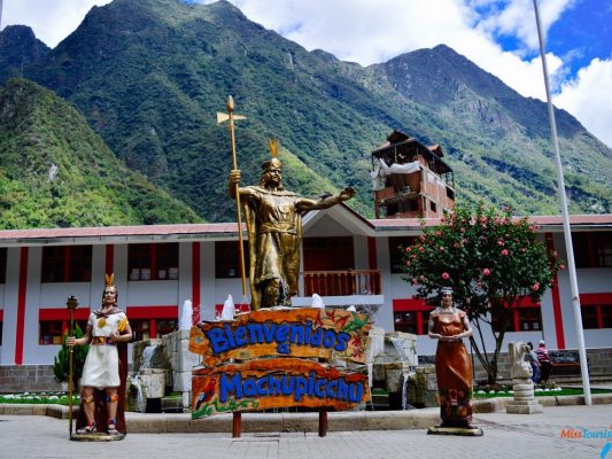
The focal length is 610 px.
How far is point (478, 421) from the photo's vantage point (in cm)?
1022

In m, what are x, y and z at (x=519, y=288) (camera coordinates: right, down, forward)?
(6.17, 1.71, 17.73)

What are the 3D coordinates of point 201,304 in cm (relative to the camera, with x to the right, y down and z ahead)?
(-397, 286, 2304)

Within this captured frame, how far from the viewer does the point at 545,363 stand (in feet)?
61.4

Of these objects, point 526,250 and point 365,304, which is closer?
point 526,250

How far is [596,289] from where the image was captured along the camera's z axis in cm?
2355

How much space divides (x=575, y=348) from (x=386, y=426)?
53.8 ft

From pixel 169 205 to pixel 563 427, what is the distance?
52448 mm

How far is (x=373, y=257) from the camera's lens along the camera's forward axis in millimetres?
23631

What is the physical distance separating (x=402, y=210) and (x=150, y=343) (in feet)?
162

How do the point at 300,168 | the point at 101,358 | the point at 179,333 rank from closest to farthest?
the point at 101,358
the point at 179,333
the point at 300,168

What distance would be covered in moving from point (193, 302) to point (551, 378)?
1324 cm

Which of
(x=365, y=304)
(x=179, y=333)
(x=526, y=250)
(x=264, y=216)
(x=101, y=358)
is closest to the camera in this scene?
(x=101, y=358)

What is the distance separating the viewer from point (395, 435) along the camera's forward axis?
8.28 m

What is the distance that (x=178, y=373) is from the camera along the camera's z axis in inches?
489

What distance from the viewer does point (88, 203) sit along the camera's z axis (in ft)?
178

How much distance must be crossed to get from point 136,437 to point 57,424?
313 centimetres

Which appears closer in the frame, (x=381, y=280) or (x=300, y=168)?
(x=381, y=280)

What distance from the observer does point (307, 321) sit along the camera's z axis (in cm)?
830

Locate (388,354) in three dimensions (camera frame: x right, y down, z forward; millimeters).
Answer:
(1926, 2905, 14229)

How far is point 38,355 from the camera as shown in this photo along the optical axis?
22.5 metres

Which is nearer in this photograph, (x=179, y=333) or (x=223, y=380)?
(x=223, y=380)

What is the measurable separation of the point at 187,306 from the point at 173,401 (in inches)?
194
